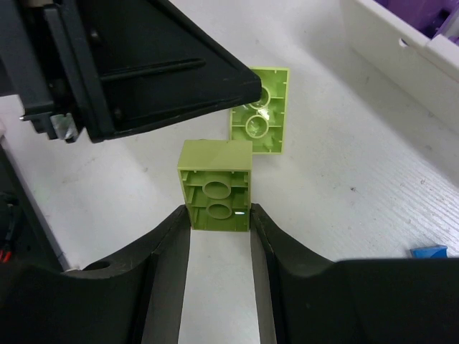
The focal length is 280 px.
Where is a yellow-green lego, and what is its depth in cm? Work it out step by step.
Pixel: (214, 166)
Edge pixels: (181, 184), (250, 186)
Span in pixels = √((250 - 181)² + (186 - 184)²) = 69 px
Physical span ≈ 3.0 cm
Distance = focal length · physical span / span in pixels = 280 · 3.0 / 69 = 12.2 cm
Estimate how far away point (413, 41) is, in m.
0.123
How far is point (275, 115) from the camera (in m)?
0.165
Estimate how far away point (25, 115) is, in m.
0.097
